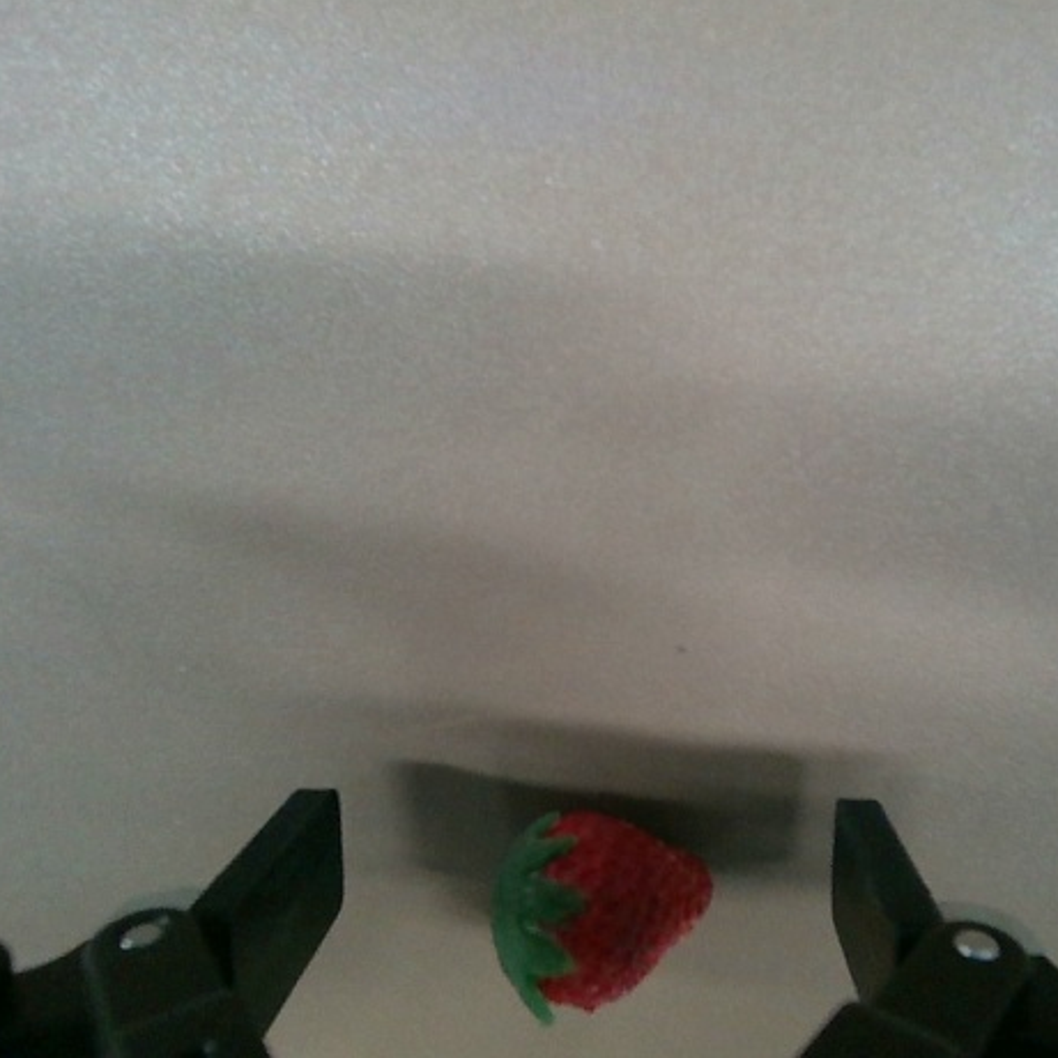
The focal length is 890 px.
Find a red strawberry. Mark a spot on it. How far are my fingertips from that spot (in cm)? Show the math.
Where the fingertips would meet: pixel (588, 852), depth: about 16.4 cm
Red strawberry: pixel (594, 898), depth: about 14.0 cm
Forward = object depth - fingertip depth = 14.0 - 16.4 = -2.4 cm
Right of the fingertips: about 0.3 cm
Down from the fingertips: about -0.2 cm
Total distance = sqrt(forward^2 + right^2 + down^2) = sqrt((-2.4)^2 + 0.3^2 + (-0.2)^2) = 2.4 cm
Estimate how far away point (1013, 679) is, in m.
0.15
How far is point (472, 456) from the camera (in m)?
0.14
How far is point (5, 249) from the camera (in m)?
0.14
